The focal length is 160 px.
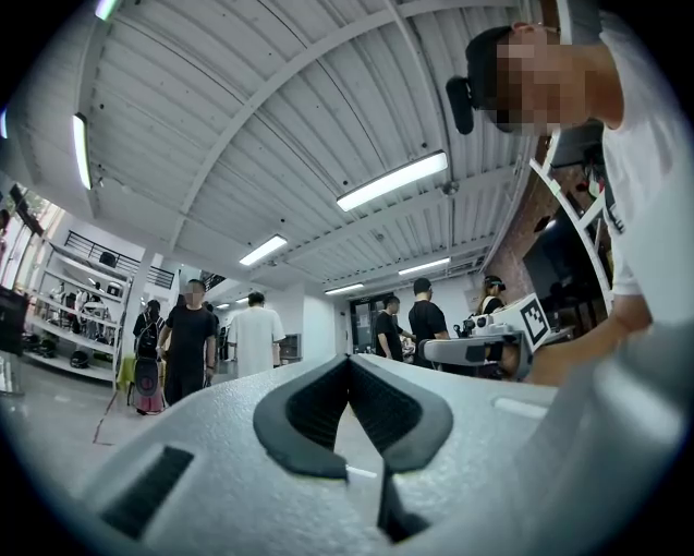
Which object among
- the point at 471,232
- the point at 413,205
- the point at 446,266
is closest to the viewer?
the point at 413,205

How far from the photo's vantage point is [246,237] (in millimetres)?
2750

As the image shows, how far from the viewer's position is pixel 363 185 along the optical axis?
1.583m

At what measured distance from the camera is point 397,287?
4948mm

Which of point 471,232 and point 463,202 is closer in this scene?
point 463,202

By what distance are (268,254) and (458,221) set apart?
13.075 feet

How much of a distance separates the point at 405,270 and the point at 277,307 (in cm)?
387.8

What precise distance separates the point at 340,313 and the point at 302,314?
133.0 cm

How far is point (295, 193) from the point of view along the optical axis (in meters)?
2.017

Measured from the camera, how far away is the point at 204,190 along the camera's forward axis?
1.663 metres

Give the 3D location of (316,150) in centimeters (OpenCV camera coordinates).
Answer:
(-33.2, -138.4, 151.1)

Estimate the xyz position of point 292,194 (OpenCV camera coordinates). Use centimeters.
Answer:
(-73.6, -112.8, 202.2)

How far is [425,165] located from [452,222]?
199.6 centimetres

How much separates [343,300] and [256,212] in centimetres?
382.7

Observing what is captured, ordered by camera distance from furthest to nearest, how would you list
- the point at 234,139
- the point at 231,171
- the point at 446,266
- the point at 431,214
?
1. the point at 446,266
2. the point at 431,214
3. the point at 231,171
4. the point at 234,139

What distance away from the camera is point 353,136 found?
1388 mm

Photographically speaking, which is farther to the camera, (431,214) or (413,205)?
(431,214)

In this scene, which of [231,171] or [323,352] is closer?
[231,171]

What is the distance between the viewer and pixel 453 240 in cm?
337.6

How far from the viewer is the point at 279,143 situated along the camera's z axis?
135.6 centimetres

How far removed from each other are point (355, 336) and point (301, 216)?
155.71 inches

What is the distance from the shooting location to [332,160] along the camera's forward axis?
1.637 metres

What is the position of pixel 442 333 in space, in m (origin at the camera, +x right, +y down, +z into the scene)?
(0.932, 0.538, 1.429)
